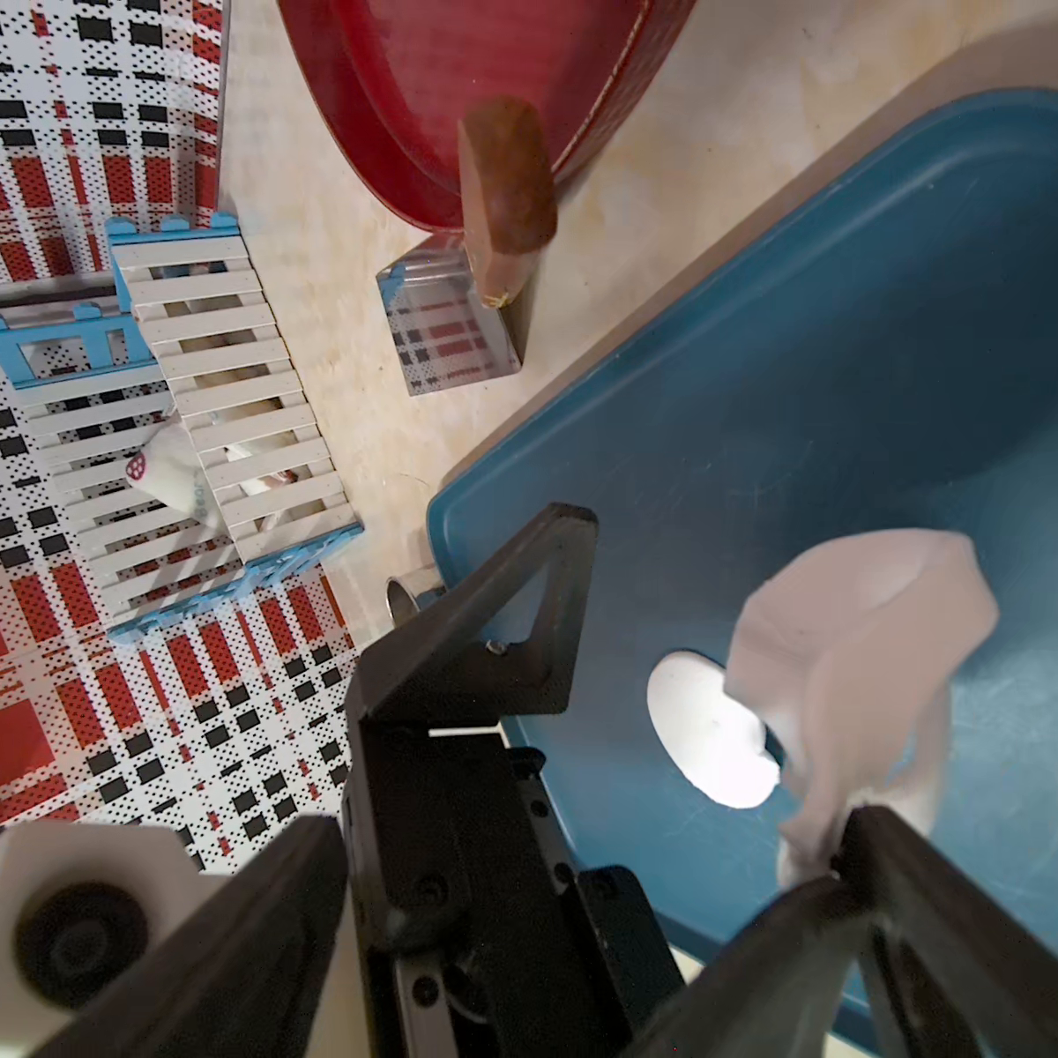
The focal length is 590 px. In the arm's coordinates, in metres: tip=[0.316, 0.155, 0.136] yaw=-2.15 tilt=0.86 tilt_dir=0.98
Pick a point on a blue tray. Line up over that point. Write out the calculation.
Blue tray: pixel (963, 354)
Going straight down, the gripper lands at: (917, 583)
Offset right in the image ~ -0.004 m
Offset up in the image ~ 0.059 m
Image right, in the arm's axes = (cos(yaw), sin(yaw)) = (cos(-2.15), sin(-2.15)) = (-0.547, -0.837)
Image up, in the arm's axes = (-sin(yaw), cos(yaw)) = (0.837, -0.547)
Move = offset right * image right + offset up * image up = -0.004 * (-0.547, -0.837) + 0.059 * (0.837, -0.547) = (0.052, -0.029) m
New position = tip + move = (0.316, 0.155) + (0.052, -0.029) = (0.368, 0.126) m
Distance to move = sqrt(0.052**2 + (-0.029)**2) = 0.060 m
Lined up to begin with (within 0.02 m)? 0.060 >= 0.02, so no
